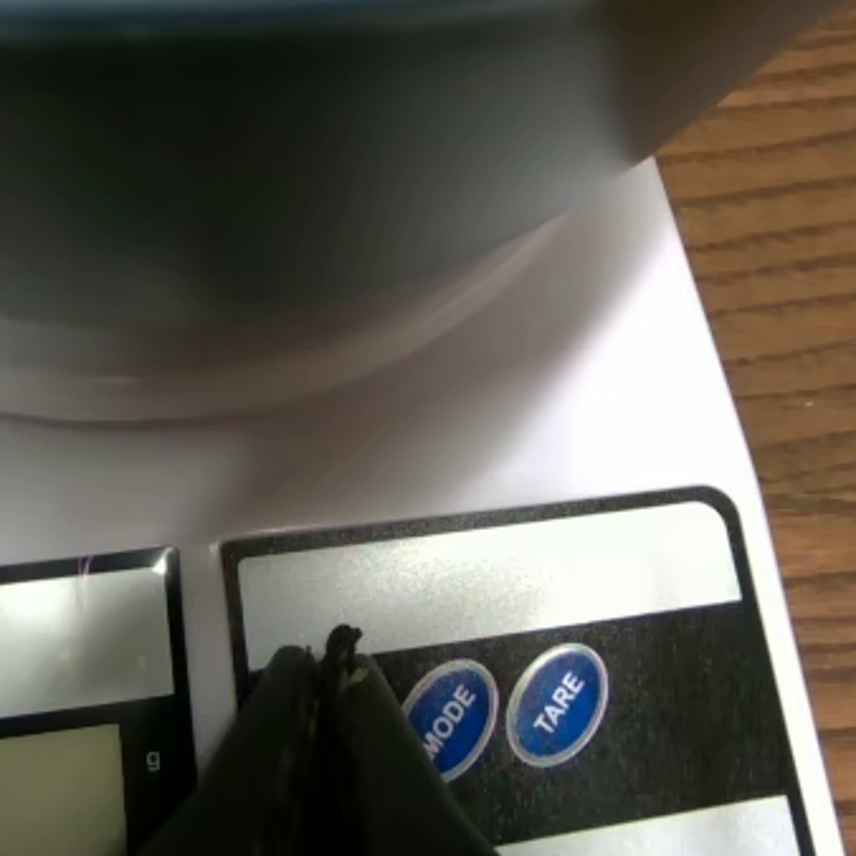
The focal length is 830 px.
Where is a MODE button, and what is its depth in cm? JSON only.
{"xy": [444, 720], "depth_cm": 9.9}
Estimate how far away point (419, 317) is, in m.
0.113
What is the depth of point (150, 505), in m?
0.101
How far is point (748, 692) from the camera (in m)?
0.103
